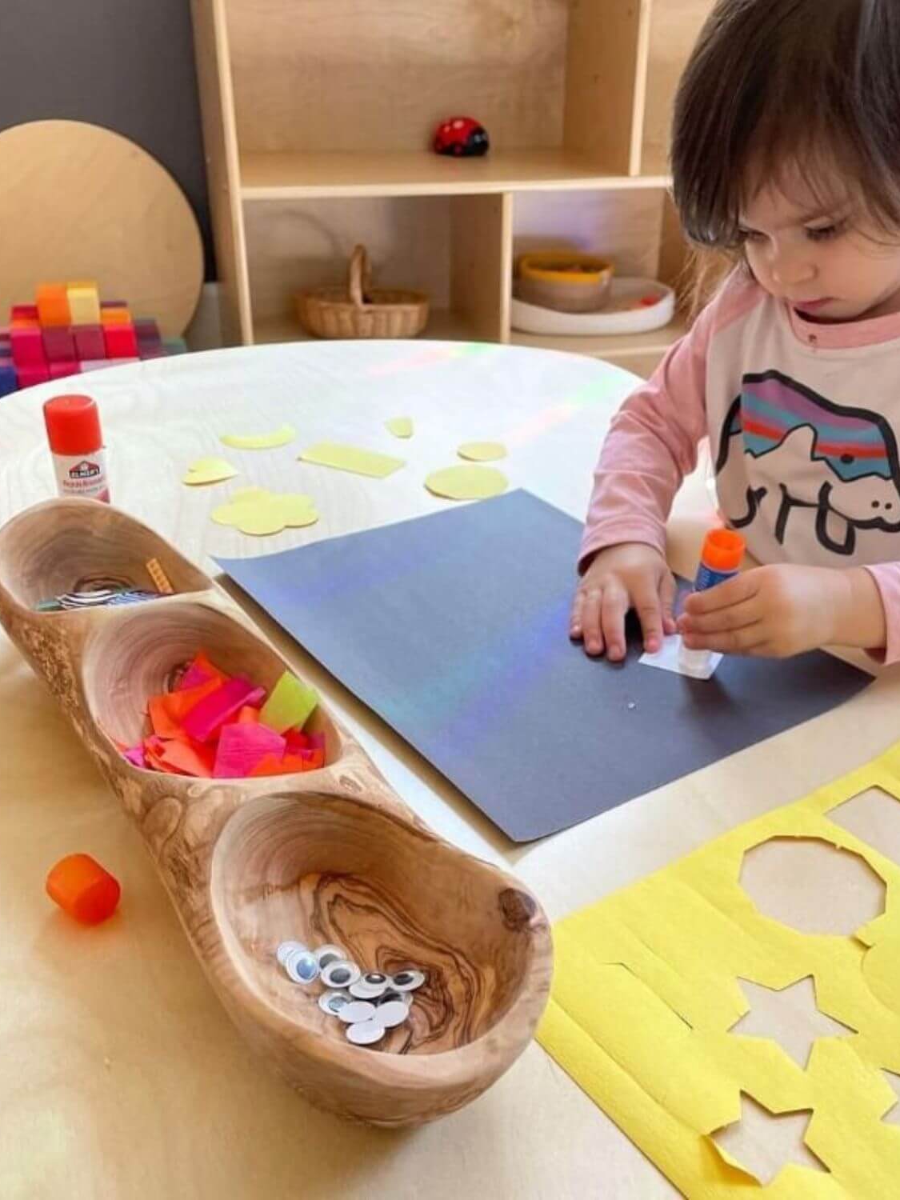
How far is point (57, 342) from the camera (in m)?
1.789
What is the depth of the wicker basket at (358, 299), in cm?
193.6
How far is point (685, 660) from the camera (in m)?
0.648
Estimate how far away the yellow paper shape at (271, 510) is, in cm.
81.2
